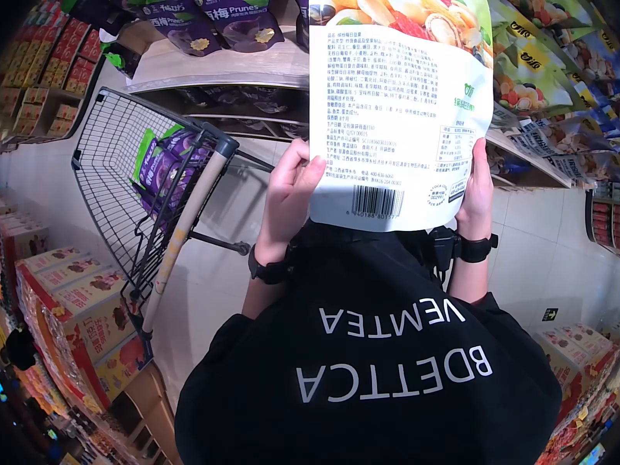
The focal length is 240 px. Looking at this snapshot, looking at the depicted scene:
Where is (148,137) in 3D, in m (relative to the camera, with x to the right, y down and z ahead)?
(-0.576, -0.332, 0.647)

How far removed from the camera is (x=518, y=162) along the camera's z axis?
1.774 feet

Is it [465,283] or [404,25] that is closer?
[404,25]

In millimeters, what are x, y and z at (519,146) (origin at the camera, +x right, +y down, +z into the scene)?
(610, -250, 456)

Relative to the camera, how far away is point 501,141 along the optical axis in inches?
18.54

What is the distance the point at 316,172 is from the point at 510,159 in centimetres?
77.2

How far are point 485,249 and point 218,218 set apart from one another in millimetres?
1359

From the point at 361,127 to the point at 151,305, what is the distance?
514mm

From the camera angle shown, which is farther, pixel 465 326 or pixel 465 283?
pixel 465 283

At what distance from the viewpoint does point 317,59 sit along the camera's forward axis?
163mm

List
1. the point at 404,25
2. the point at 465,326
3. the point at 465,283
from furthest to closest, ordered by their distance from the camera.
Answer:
the point at 465,283
the point at 465,326
the point at 404,25

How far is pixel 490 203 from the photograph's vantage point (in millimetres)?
233

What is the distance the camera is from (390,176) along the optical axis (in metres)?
0.20

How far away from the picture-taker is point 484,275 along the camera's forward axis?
28.5 cm

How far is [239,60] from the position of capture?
1.579ft

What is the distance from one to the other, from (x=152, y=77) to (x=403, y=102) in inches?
30.94

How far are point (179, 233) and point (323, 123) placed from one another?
327 millimetres

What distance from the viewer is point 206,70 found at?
0.50 meters

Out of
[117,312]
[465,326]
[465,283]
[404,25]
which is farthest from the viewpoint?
[117,312]

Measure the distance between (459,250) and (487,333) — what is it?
0.14 meters

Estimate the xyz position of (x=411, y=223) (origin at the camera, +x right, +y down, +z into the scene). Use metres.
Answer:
(0.105, -0.009, 0.231)

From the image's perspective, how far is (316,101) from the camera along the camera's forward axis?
184mm

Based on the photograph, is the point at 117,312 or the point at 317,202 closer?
the point at 317,202
